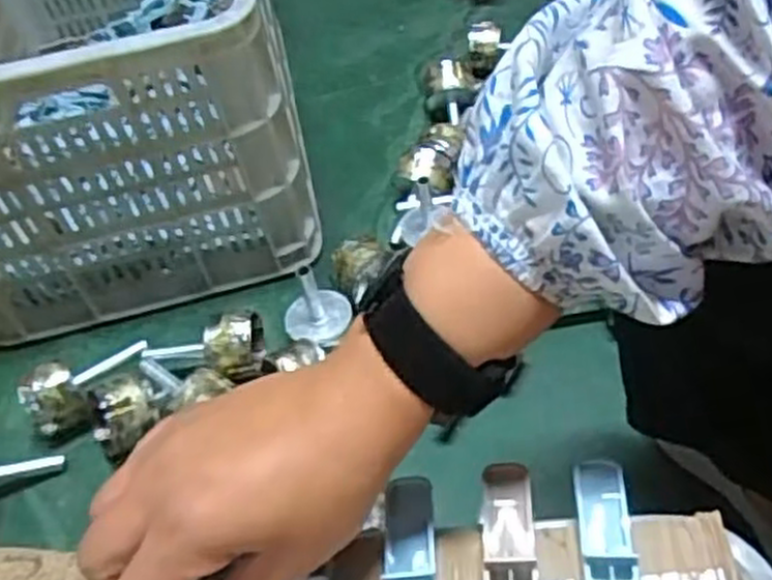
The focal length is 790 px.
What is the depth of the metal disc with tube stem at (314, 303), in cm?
71.8
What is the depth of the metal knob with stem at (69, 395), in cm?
71.2
